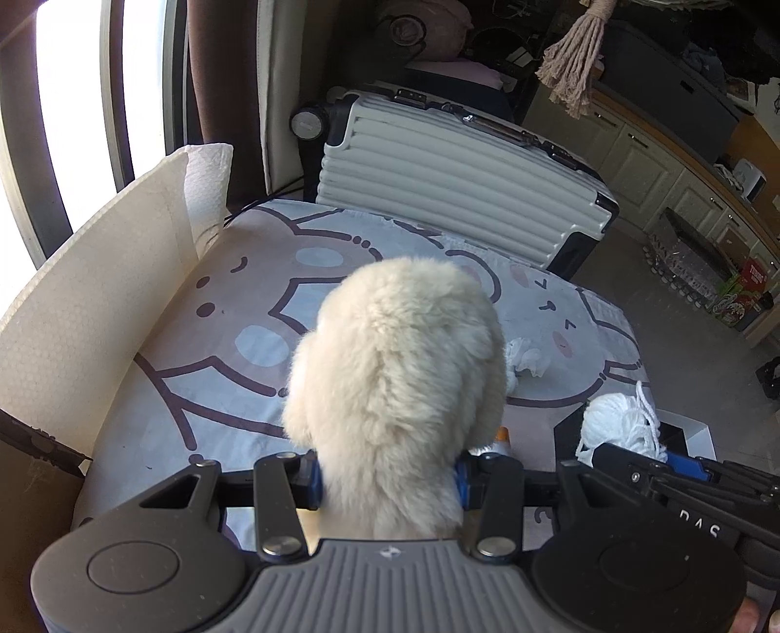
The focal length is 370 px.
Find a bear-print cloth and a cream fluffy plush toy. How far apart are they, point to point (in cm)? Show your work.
Bear-print cloth: pixel (201, 390), depth ~ 34.7 cm
Cream fluffy plush toy: pixel (399, 374), depth ~ 10.9 cm
Difference across the image ~ 20.4 cm
Depth difference = 34.7 - 10.9 = 23.8 cm
Total distance = sqrt(difference across the image**2 + depth difference**2) = sqrt(20.4**2 + 23.8**2) = 31.3 cm
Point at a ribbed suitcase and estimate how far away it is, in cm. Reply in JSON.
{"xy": [472, 174], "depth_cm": 49.0}
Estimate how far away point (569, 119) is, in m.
1.01
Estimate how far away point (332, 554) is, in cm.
5.9
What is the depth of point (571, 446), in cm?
36.3
